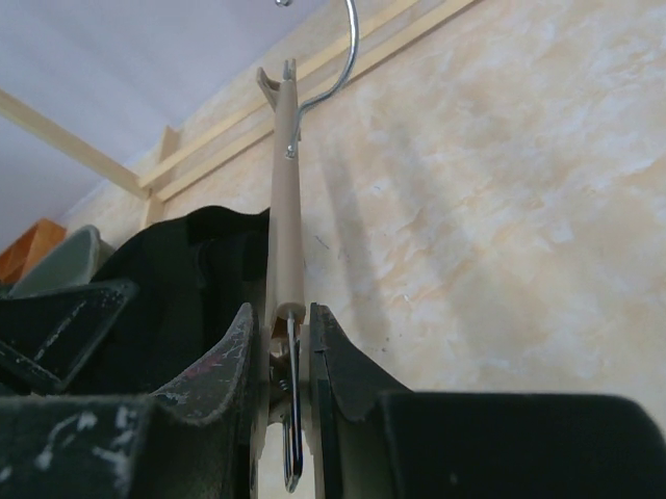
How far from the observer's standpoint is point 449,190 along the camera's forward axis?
339 mm

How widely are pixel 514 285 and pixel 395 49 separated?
0.277 m

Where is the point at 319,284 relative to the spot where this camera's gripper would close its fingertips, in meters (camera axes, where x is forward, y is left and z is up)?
(0.224, -0.002, -0.007)

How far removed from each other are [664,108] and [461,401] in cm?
31.9

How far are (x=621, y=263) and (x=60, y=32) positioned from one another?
0.680 meters

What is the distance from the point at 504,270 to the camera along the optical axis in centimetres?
28.7

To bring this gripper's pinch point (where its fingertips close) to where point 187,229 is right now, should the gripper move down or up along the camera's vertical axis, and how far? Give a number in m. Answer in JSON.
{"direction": "up", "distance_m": 0.036}

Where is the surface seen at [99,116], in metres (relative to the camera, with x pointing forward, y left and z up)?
(0.678, 0.365, 0.207)

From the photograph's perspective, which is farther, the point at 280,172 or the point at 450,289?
the point at 450,289

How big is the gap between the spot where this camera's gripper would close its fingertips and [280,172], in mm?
82

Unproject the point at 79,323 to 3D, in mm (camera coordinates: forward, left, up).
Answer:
(276, 162, -48)

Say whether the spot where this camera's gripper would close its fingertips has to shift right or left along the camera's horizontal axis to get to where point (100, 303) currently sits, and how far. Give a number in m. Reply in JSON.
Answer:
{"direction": "left", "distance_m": 0.140}

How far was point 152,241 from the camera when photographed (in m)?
0.311

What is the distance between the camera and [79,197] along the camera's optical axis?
791 millimetres

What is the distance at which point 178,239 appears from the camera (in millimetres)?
312

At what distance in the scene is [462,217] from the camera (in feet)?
1.058

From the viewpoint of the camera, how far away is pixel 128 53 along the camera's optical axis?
0.609 metres

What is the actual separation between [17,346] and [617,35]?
435 millimetres

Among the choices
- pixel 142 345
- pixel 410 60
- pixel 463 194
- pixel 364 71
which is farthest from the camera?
pixel 364 71

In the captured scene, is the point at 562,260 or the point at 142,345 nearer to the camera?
the point at 562,260

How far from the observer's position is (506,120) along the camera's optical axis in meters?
0.339

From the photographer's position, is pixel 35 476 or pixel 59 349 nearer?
pixel 35 476

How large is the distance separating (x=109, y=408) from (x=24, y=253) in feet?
2.901

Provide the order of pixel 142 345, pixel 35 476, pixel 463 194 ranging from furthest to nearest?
pixel 463 194, pixel 142 345, pixel 35 476

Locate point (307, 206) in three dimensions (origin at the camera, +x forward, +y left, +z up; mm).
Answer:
(426, 25, 41)

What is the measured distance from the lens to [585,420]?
0.114 ft

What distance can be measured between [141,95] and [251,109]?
27.0 centimetres
